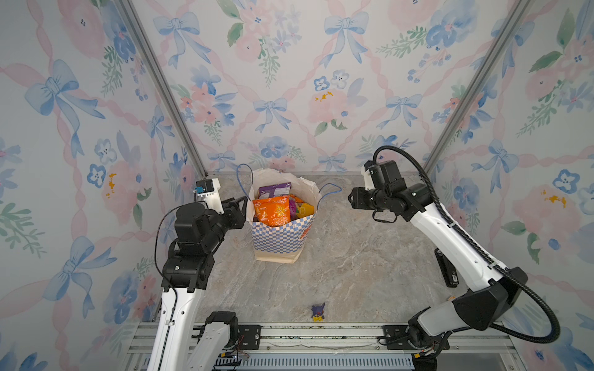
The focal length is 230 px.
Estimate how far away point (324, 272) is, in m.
0.899
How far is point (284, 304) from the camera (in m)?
0.823
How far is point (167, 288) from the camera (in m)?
0.436
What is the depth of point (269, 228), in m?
0.723
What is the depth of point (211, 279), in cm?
87.3
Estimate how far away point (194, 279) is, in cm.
44.2
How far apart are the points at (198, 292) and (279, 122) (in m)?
0.799
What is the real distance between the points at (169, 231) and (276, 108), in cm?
68.4
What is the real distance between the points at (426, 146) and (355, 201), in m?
0.687
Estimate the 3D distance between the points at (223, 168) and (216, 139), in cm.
18.4
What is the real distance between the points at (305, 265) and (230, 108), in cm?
72.9
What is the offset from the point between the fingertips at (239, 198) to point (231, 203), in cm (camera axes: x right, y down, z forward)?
0.2, 1.2, -8.4
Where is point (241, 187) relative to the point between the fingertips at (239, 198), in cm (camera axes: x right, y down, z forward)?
-1.7, -3.4, 8.2
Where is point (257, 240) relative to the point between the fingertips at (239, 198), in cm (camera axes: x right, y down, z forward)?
2.9, 14.7, 12.1
